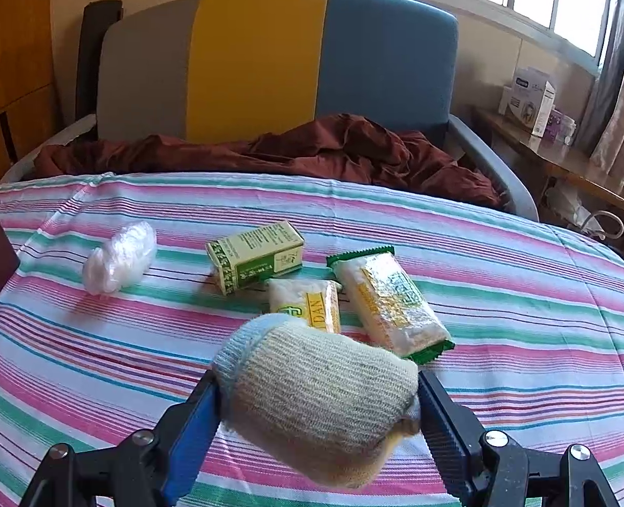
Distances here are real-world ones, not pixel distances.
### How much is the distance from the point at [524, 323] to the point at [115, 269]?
339 mm

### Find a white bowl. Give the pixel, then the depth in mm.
This image doesn't seem to have a white bowl in it.

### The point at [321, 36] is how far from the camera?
697 mm

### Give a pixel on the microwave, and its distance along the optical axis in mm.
I don't see any microwave in this image.

